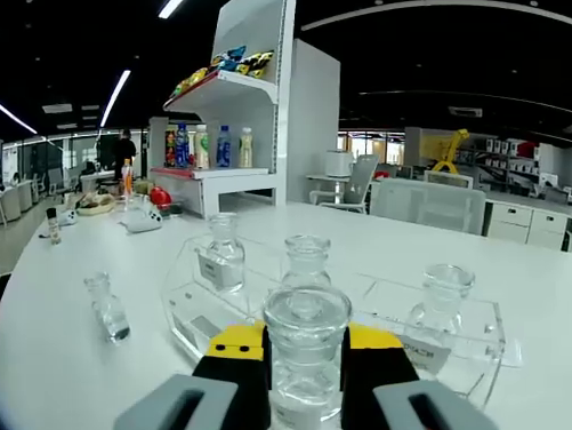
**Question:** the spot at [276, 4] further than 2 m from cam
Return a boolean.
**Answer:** False

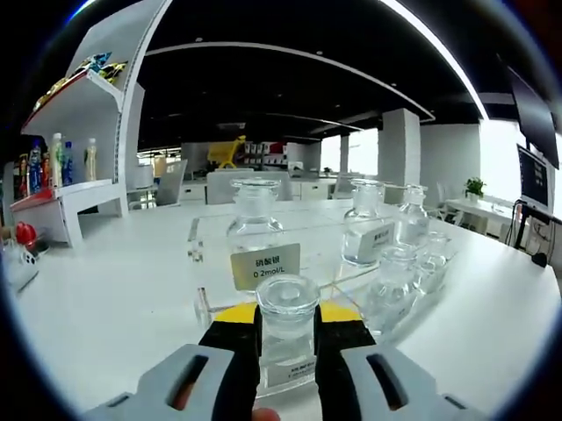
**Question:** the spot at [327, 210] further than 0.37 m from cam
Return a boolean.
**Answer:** True

